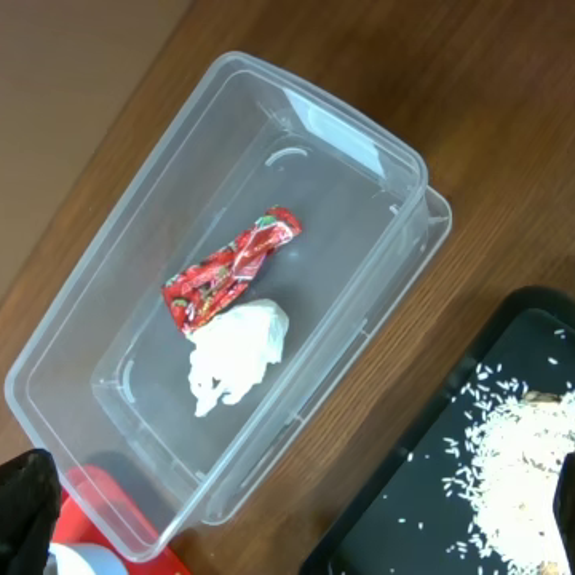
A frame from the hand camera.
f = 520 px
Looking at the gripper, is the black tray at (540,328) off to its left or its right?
right
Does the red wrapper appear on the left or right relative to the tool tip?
left
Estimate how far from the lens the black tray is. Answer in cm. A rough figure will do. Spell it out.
thirty-six centimetres
